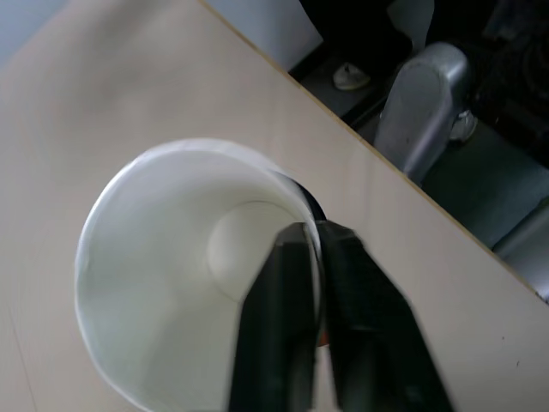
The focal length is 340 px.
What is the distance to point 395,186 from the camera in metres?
0.260

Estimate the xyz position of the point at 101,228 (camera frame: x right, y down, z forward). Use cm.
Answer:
(-4.9, 0.6, 9.6)

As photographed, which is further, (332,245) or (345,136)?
(345,136)

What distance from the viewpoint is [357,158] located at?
0.276 meters

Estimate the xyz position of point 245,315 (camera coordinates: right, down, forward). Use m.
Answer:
(-0.006, 0.020, 0.064)

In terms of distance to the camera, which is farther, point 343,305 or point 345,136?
point 345,136

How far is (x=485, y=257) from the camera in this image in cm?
22.9

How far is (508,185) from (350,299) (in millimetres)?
1048

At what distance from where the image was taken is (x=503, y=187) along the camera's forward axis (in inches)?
35.75

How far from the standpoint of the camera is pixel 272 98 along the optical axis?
31.9cm

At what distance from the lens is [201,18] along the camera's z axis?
38.1 centimetres

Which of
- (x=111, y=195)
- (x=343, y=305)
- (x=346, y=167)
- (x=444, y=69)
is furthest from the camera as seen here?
(x=444, y=69)

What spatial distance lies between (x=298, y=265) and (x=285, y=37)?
3.078 ft

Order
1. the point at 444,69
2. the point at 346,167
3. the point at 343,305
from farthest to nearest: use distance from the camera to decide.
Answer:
the point at 444,69 > the point at 346,167 > the point at 343,305

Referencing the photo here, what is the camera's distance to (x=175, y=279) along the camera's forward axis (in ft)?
0.424

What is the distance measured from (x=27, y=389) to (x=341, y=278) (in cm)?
39.2

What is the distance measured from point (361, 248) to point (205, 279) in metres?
0.086

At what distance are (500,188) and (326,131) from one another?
840mm

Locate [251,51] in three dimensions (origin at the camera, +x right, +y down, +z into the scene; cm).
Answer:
(-2.4, -16.0, 34.5)

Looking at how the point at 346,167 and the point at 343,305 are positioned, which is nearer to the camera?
the point at 343,305

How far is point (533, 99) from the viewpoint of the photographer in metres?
0.342

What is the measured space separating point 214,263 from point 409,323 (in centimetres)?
10.1

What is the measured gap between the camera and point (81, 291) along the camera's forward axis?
0.303 feet
